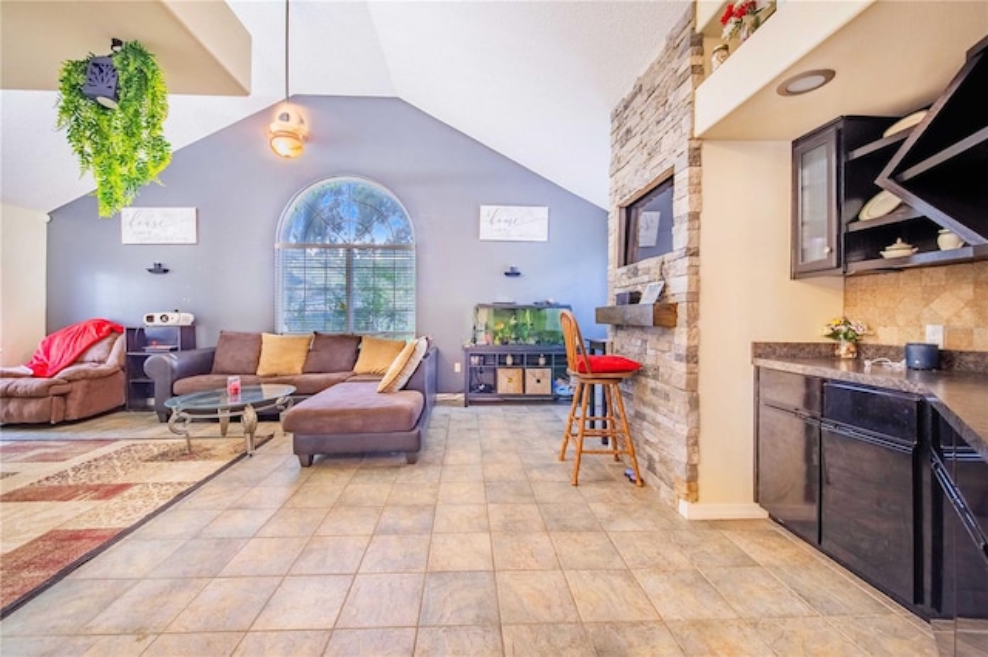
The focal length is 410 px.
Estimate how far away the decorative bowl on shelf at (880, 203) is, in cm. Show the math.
Endpoints: (860, 221), (894, 195)
True span ≈ 19.5 cm
Span in pixels = √((894 - 860)² + (221 - 195)²) = 43 px
Depth = focal length · true span / span in pixels = 410 · 19.5 / 43 = 185.9 cm
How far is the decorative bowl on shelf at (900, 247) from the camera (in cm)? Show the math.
Endpoints: (880, 254), (917, 247)
True span ≈ 16.3 cm
Span in pixels = √((917 - 880)² + (254 - 247)²) = 38 px
Depth = focal length · true span / span in pixels = 410 · 16.3 / 38 = 175.9 cm
